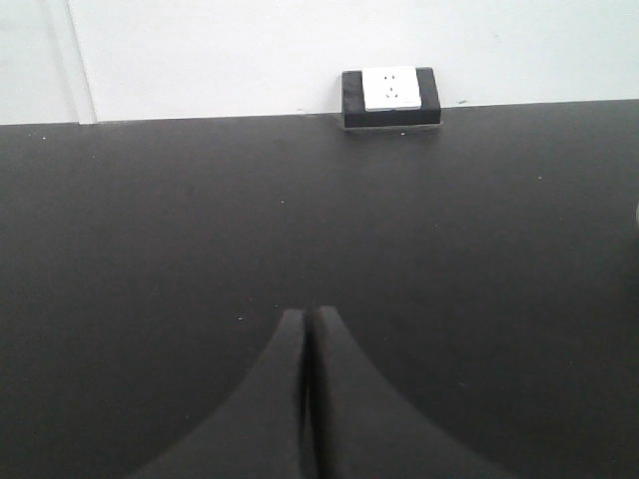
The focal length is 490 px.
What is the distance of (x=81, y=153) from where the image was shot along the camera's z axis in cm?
71.6

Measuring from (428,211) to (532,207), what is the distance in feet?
0.343

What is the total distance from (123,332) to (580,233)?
40.4cm

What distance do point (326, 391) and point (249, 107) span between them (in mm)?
792

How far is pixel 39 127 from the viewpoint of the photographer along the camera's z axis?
0.835 meters

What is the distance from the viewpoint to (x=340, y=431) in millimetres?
69

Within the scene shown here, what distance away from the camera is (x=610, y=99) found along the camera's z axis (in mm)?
815

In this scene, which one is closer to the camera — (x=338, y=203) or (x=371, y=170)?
(x=338, y=203)

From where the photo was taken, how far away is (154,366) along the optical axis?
0.332 metres

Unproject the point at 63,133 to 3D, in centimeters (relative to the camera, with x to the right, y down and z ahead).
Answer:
(-38.9, -13.7, 80.1)

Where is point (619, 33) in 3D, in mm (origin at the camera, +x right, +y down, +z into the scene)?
(488, -287, 767)

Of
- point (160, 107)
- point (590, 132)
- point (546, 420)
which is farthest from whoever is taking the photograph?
point (160, 107)

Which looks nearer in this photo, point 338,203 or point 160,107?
point 338,203

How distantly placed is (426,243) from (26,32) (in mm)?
716

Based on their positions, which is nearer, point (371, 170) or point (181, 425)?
point (181, 425)

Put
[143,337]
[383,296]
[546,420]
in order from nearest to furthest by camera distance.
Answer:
[546,420] < [143,337] < [383,296]

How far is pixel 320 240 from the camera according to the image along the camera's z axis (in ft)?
1.529

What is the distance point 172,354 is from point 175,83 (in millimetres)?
591

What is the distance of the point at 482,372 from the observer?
1.027 ft

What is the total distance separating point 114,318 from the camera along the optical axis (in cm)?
37.8

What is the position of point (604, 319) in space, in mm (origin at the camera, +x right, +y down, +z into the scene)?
(212, 72, 352)

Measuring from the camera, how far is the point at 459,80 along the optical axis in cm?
80.9

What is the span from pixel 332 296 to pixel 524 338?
13.9 centimetres
